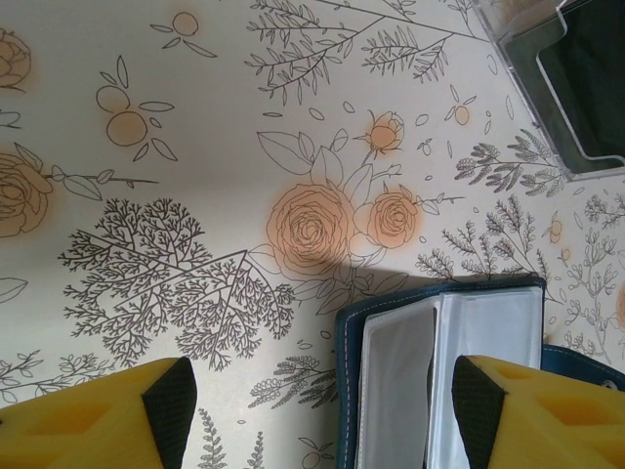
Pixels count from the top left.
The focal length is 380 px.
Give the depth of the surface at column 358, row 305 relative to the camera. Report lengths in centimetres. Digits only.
16.8
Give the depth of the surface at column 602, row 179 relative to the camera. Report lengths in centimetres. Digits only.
24.4
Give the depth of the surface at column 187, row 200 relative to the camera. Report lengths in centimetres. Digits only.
13.8
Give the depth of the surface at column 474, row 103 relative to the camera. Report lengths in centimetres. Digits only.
19.2
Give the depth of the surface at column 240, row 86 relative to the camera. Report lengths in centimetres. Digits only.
14.3
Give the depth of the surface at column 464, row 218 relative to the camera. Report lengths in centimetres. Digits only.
19.6
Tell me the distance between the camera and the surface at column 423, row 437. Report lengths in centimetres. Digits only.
18.6
